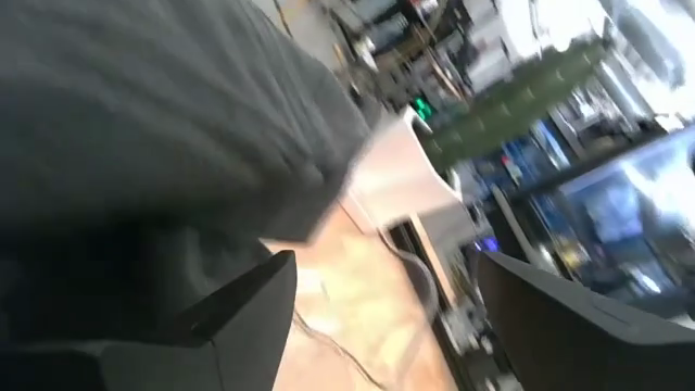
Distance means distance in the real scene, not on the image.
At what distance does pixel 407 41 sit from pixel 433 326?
409.9cm

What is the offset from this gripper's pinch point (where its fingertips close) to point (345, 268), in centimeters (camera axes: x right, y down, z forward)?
(-1.6, 6.4, 31.4)

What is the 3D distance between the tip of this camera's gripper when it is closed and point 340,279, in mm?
303

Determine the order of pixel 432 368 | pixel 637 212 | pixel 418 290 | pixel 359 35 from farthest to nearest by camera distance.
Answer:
pixel 359 35, pixel 637 212, pixel 418 290, pixel 432 368

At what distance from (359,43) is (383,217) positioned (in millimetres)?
4094

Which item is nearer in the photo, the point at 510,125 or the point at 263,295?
the point at 263,295

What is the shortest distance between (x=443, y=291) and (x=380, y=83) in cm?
398.9

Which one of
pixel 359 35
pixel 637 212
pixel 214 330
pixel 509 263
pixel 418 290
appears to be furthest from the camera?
pixel 359 35

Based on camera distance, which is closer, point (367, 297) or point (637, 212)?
point (367, 297)

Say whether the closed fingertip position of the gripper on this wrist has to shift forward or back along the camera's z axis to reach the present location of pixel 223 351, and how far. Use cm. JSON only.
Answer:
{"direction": "back", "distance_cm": 4.8}

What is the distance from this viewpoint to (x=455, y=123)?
0.45 meters

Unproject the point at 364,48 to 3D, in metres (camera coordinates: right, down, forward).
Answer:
(0.163, -1.772, 4.116)

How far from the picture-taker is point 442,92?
14.986 ft

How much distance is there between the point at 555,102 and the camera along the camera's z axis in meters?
0.42

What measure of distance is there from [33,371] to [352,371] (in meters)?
0.34

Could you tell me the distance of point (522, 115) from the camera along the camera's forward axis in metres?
0.42

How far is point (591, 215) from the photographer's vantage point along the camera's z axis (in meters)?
1.00

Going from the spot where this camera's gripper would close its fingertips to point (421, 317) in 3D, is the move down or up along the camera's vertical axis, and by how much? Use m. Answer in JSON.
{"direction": "down", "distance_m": 0.158}

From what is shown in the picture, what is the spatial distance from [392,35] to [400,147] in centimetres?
411.2

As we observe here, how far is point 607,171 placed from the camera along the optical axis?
32.58 inches

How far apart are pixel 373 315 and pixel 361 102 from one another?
2216mm

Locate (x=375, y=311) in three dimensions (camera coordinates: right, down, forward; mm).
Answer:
(30, 136, 429)

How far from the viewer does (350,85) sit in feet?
8.09

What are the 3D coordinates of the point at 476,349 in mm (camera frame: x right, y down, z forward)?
(191, 227, 530)

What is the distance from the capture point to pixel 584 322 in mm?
62

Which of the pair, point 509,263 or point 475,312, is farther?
point 475,312

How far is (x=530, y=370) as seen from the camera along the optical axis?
3.14 inches
